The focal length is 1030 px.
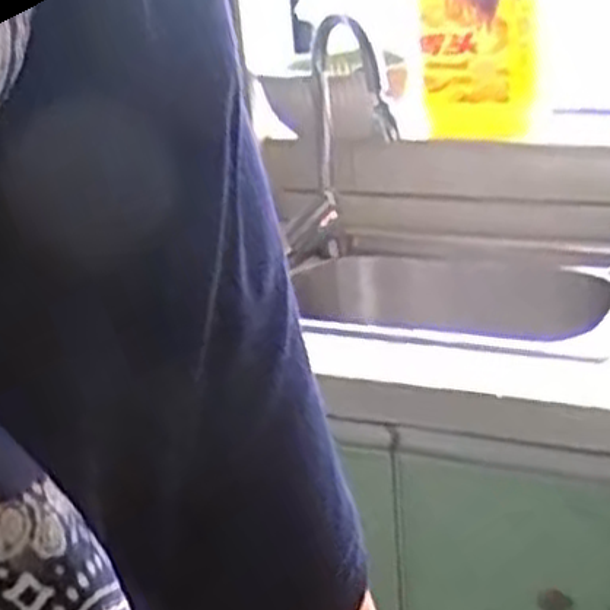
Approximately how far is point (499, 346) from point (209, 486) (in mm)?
961

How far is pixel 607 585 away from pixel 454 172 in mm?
1013

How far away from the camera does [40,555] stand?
0.163 m

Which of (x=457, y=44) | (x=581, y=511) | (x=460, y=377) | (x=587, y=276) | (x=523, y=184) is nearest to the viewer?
(x=581, y=511)

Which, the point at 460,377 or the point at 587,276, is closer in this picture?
the point at 460,377

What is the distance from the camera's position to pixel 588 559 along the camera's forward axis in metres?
1.033

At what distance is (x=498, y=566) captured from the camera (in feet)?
3.573

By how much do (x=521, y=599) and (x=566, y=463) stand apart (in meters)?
0.170

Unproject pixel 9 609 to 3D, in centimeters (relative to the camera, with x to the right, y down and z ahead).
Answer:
(-4.6, 4.8, 16.3)

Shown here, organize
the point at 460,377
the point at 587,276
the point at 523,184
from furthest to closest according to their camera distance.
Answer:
the point at 523,184 > the point at 587,276 > the point at 460,377

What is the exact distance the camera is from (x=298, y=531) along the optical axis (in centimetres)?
25.7

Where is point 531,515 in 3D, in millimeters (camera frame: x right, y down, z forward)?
(237, 220, 1058)

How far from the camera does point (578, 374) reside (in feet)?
3.663

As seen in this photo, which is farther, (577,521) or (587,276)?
(587,276)

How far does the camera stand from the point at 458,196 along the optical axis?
71.59 inches

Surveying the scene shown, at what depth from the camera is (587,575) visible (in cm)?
104.5

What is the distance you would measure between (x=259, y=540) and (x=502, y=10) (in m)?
1.430

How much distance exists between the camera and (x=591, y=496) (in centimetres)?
101.3

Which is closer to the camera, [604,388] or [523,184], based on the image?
[604,388]

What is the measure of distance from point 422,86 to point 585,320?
48.1cm

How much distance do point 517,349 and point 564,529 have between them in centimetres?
21.9

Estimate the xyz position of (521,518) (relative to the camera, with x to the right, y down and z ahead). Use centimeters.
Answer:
(22.9, 22.5, 106.7)

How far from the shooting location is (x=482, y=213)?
172.4 centimetres
